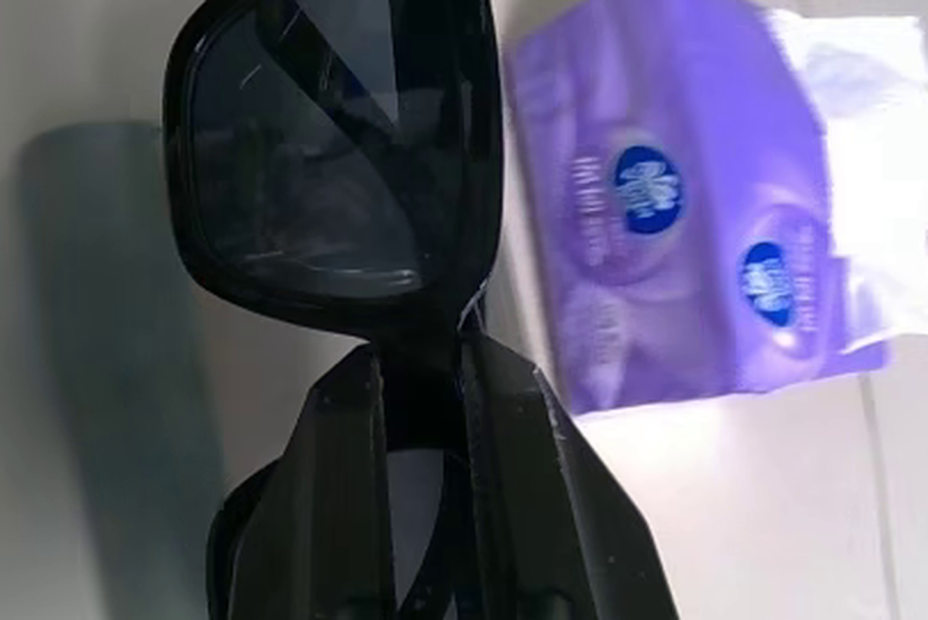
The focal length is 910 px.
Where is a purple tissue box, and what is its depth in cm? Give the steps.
Location: (673, 131)
Endpoints: (536, 213), (822, 154)
Apparent span = √((822 − 536)² + (213 − 154)²) = 292 px
Actual span ≈ 8.0 cm
Distance from the camera = focal length × actual span ÷ apparent span = 910 × 8.0 ÷ 292 = 24.9 cm
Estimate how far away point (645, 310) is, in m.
0.246
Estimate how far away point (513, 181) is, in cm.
27.9
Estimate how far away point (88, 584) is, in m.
0.173
